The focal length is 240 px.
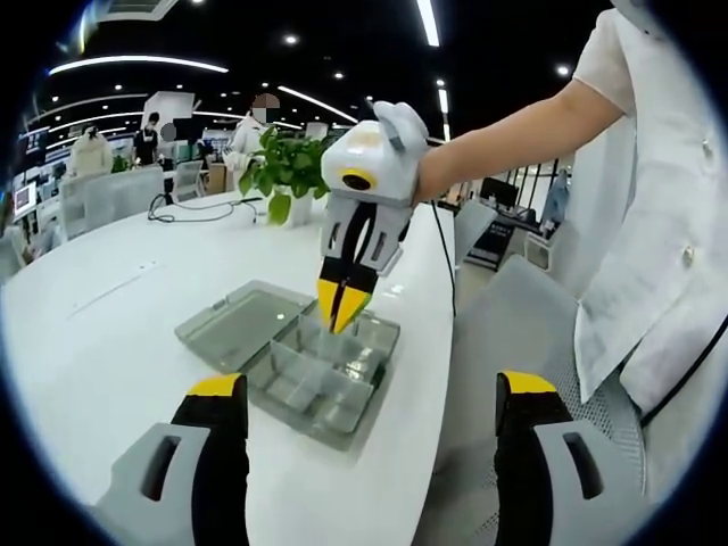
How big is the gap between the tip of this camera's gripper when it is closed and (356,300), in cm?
9.5

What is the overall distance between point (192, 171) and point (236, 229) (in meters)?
2.47

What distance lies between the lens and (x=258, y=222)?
2.264 feet

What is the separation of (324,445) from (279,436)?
42mm

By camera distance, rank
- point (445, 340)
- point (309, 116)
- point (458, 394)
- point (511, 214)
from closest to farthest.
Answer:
point (458, 394)
point (445, 340)
point (511, 214)
point (309, 116)

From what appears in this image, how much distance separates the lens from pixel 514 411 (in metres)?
0.07

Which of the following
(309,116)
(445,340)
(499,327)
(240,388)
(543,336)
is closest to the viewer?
(240,388)

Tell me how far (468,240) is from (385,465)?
113.2 cm

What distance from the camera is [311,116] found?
4646mm

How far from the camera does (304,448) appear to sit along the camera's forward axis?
163mm

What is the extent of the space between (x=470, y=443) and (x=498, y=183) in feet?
11.38

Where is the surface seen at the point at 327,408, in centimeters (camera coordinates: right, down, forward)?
(-4.2, 13.6, 20.7)

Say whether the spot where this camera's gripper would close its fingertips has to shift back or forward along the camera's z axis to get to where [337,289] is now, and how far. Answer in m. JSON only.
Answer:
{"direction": "forward", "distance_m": 0.094}

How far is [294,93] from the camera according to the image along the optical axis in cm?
395.4

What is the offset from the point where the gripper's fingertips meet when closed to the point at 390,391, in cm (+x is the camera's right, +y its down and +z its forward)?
(2.0, 7.6, 12.7)

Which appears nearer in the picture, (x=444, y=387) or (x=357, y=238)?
(x=357, y=238)

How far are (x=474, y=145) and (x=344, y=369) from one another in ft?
0.97

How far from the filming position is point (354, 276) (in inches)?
8.14

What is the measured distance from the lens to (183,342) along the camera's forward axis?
197 millimetres

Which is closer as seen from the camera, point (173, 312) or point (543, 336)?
point (543, 336)

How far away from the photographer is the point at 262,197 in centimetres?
102.4

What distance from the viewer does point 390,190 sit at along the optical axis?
6.97 inches

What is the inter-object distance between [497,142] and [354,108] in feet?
18.50

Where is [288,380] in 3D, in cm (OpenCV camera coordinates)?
(-8.8, 11.8, 22.9)

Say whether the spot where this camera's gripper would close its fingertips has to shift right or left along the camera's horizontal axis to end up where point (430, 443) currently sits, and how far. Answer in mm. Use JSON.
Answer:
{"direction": "right", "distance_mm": 56}

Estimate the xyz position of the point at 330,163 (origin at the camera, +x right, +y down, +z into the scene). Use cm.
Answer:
(-2.8, -7.9, 16.1)

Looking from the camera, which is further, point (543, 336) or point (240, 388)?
point (543, 336)
